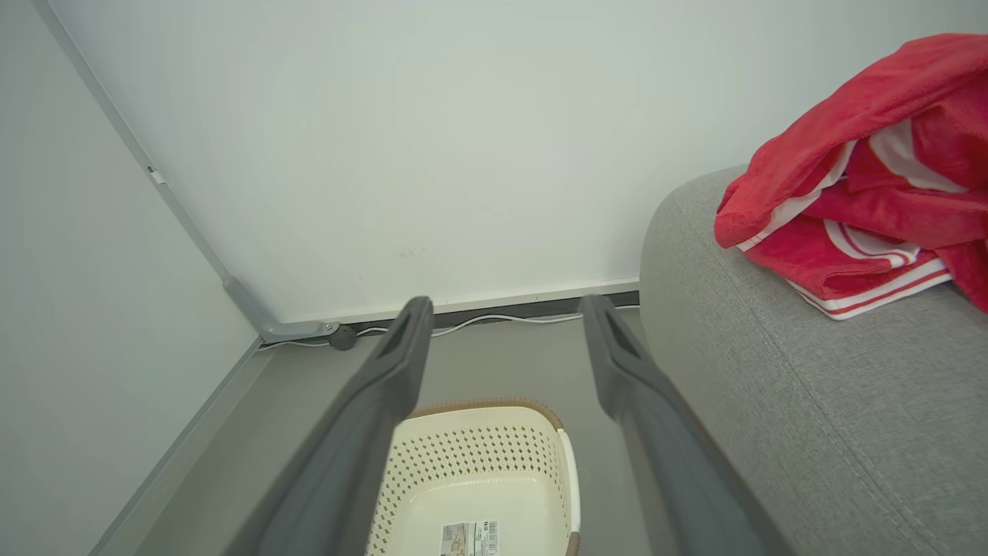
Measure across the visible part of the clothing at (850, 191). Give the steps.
Physical size ≈ 14.8 cm
Edge pixels: (850, 79), (850, 316)
Apparent size = 316 - 79 = 237 px
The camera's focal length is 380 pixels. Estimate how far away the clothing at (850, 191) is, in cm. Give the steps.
Depth = focal length * physical size / apparent size = 380 * 14.8 / 237 = 23.7 cm
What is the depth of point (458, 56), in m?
0.529
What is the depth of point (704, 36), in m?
0.485
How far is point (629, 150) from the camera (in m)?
0.579
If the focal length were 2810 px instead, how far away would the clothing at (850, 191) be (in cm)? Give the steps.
Depth = focal length * physical size / apparent size = 2810 * 14.8 / 237 = 175.5 cm
